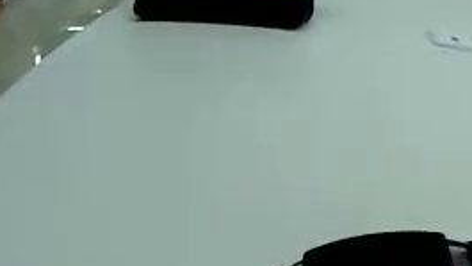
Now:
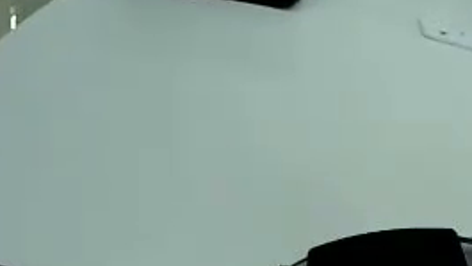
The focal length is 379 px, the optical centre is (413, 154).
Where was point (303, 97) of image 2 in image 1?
[313, 115]
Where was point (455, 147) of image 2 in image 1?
[469, 154]
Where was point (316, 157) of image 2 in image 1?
[324, 175]
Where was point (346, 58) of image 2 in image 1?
[356, 73]
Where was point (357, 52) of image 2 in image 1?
[367, 67]
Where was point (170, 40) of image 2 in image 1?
[181, 69]
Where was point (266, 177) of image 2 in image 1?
[274, 197]
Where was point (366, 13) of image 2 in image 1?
[377, 27]
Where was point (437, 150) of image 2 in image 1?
[450, 159]
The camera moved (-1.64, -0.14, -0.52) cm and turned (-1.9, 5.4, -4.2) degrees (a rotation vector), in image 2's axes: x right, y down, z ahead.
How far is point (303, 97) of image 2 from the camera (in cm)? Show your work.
In image 1: (313, 115)
Lens distortion: small
With the camera's turn undone = (313, 115) rotated by (1.9, -5.4, 4.2) degrees = (277, 92)
Disparity in x = 277 - 303 = -26 px
Pixels from centre = 277 - 413 = -136 px
Depth = (focal length * move right - pixels from centre * move ahead) / disparity = (379 * (-1.64) - (-136) * (-0.52)) / (-26) = (-621.56 - 70.72) / (-26) = -692.28 / (-26) = 26.6 cm
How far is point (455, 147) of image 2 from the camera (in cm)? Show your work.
In image 1: (469, 154)
Lens distortion: small
With the camera's turn undone = (469, 154) rotated by (1.9, -5.4, 4.2) degrees = (433, 144)
Disparity in x = 433 - 455 = -22 px
Pixels from centre = 433 - 413 = 20 px
Depth = (focal length * move right - pixels from centre * move ahead) / disparity = (379 * (-1.64) - 20 * (-0.52)) / (-22) = (-621.56 - (-10.4)) / (-22) = -611.16 / (-22) = 27.8 cm
